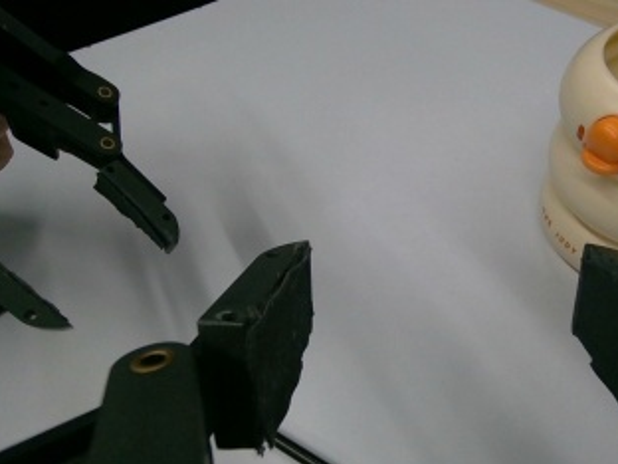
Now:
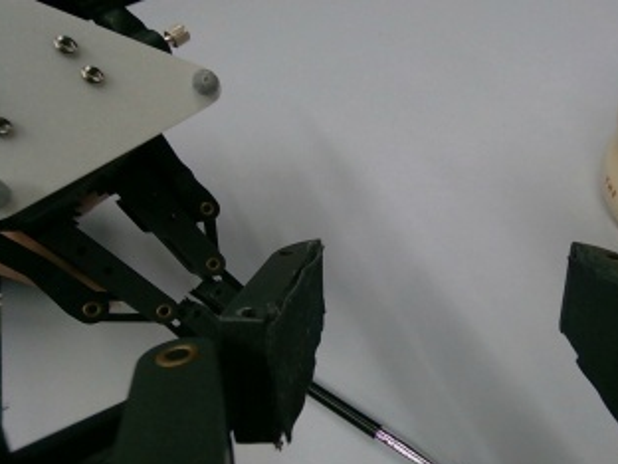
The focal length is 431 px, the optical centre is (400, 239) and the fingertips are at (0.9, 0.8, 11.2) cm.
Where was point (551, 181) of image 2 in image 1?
[499, 211]
